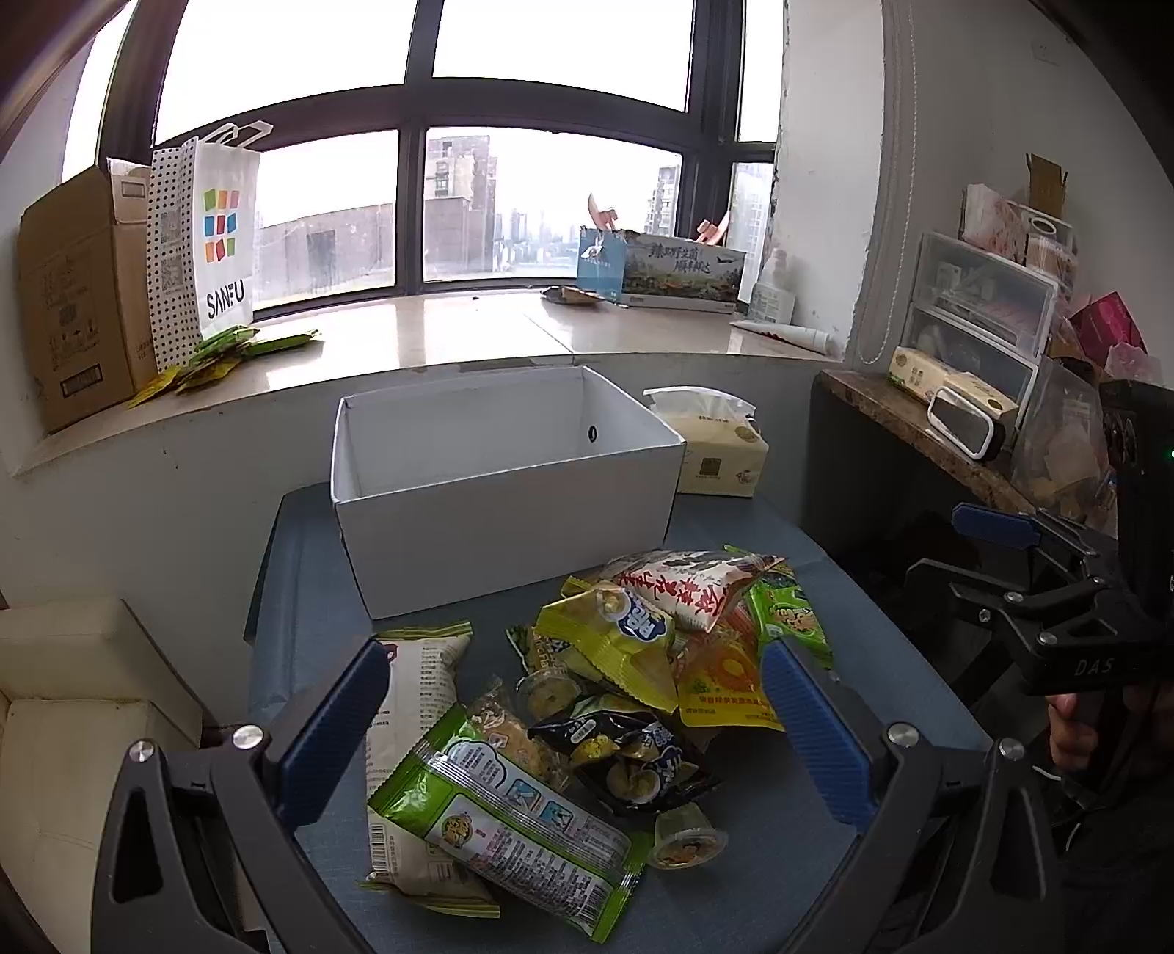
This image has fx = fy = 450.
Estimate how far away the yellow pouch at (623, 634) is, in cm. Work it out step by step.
Actual span ≈ 4.9 cm
Edges: (600, 671), (646, 601)
Apparent span = √((646 - 600)² + (671 - 601)²) = 84 px
Depth = focal length × actual span / apparent span = 450 × 4.9 / 84 = 26.2 cm
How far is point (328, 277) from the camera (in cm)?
80.7
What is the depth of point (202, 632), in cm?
52.4
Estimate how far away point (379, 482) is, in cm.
48.6
